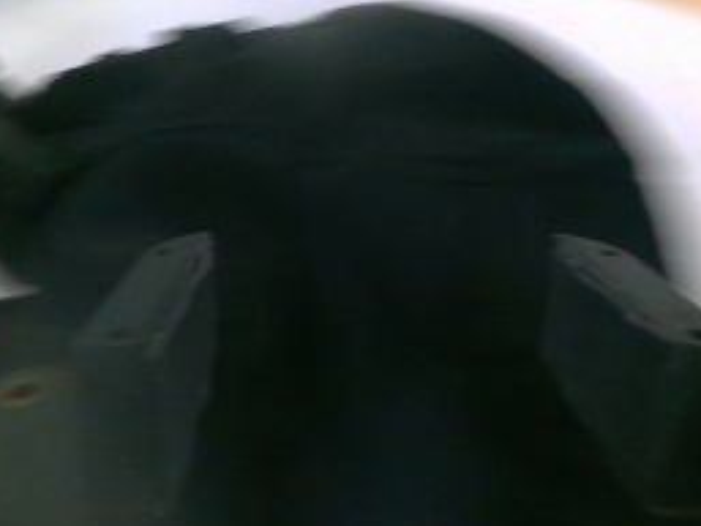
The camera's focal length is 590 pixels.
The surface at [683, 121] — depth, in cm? 27.5 cm
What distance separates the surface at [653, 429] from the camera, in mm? 74 mm
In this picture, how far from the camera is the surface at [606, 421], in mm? 82 mm
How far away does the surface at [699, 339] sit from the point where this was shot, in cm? 7.2 cm
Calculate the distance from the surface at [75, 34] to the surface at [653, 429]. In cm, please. 33.4 cm
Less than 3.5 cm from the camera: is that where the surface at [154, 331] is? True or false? False
